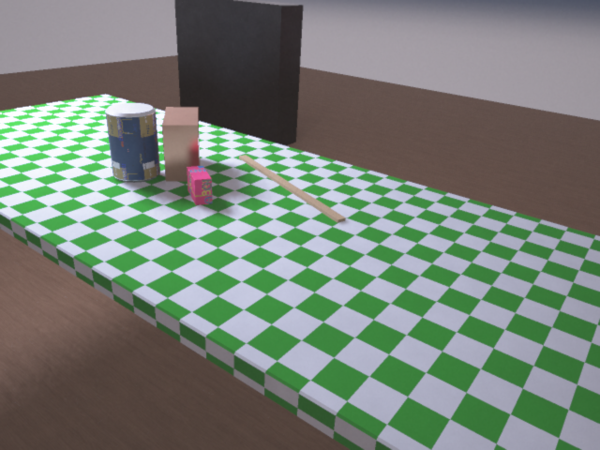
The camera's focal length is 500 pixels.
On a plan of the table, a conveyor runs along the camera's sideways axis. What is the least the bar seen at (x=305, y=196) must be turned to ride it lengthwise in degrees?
Around 56 deg.

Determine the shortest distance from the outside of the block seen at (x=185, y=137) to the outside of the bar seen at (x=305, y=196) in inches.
Around 3 inches.

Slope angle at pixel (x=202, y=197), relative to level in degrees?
Around 90 deg.

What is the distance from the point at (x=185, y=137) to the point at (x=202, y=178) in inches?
Around 4 inches.

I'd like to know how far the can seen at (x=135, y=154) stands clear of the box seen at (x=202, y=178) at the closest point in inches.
Around 3 inches.

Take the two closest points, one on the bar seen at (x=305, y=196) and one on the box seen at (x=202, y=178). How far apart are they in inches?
Around 5 inches.

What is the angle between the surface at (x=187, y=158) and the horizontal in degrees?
Around 90 deg.

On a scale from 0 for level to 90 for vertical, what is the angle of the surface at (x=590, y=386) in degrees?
Around 0 deg.

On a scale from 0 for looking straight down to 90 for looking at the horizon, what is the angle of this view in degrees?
Around 63 deg.

